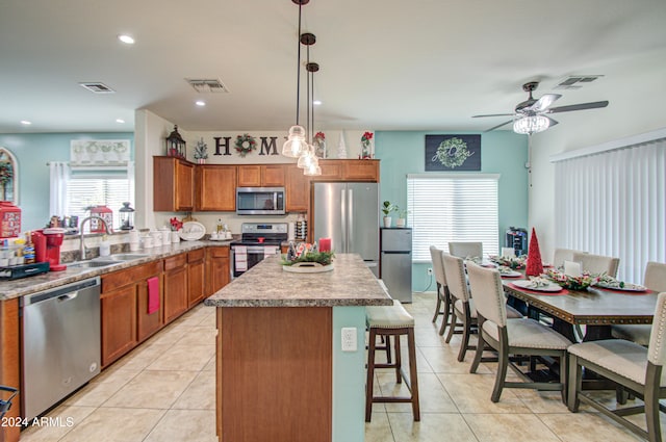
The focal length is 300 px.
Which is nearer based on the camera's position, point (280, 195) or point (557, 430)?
point (557, 430)

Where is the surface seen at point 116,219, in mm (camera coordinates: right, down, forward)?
(-3979, -19, 5539)

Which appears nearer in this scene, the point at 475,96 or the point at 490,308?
the point at 490,308

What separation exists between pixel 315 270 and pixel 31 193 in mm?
6289

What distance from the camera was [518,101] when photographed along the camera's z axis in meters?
3.84

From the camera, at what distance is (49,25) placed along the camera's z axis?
7.50ft

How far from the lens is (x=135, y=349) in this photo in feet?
9.95

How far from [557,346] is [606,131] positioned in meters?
3.22

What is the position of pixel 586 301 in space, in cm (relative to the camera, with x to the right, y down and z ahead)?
(177, 56, 211)

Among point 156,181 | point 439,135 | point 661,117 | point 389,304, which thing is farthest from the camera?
point 439,135

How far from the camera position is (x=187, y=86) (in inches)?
134

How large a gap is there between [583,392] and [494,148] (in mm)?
4020

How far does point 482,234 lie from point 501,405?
3.56 meters

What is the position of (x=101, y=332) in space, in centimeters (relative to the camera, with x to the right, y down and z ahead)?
(-192, 92, 250)

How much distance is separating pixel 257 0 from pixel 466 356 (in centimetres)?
345

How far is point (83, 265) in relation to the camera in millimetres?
2945

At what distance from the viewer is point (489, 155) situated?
5.25 metres

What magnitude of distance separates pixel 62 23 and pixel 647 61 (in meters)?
5.05

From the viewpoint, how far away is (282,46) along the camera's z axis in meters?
2.58

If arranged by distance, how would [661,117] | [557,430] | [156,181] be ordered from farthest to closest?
[156,181], [661,117], [557,430]

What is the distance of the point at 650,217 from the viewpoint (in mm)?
3266

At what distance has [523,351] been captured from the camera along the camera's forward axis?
2.17 metres
